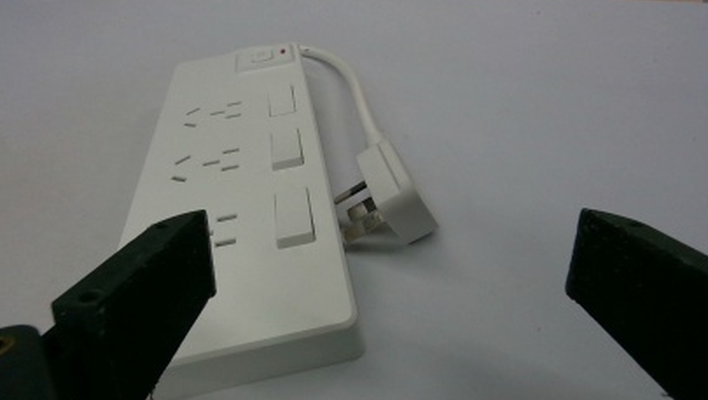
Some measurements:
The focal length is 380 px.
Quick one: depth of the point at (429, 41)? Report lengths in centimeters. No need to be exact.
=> about 29 cm
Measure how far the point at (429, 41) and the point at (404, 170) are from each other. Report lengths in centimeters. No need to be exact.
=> about 19 cm
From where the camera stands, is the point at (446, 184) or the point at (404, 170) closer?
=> the point at (404, 170)
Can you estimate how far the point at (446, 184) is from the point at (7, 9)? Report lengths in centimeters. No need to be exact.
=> about 61 cm
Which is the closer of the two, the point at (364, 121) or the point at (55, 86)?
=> the point at (364, 121)
